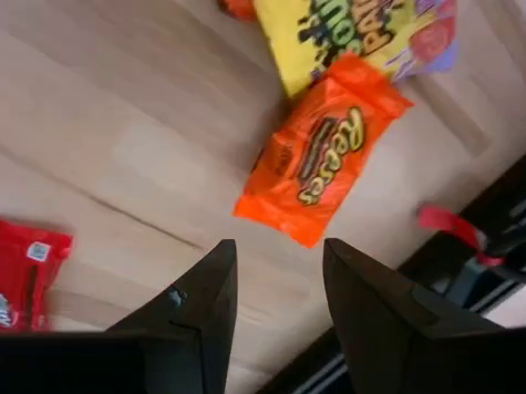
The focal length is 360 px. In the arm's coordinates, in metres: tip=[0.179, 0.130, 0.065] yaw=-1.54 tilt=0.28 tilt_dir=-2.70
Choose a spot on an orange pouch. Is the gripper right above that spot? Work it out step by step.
Orange pouch: at (312, 159)
Where the gripper would land: (261, 154)
Error right in the image ≈ 0.022 m
Error up in the image ≈ -0.002 m
Image right, in the arm's axes = (cos(yaw), sin(yaw)) = (cos(-1.54), sin(-1.54)) = (0.031, -1.000)
Image up, in the arm's axes = (-sin(yaw), cos(yaw)) = (1.000, 0.031)
Move = error right × image right + error up × image up = 0.022 × (0.031, -1.000) + (-0.002) × (1.000, 0.031) = (-0.001, -0.022) m
New position = tip + move = (0.179, 0.130) + (-0.001, -0.022) = (0.178, 0.108) m
Length of the move = √((-0.001)² + (-0.022)²) = 0.022 m
Lined up (within 0.02 m)? 0.022 ≥ 0.02, so no
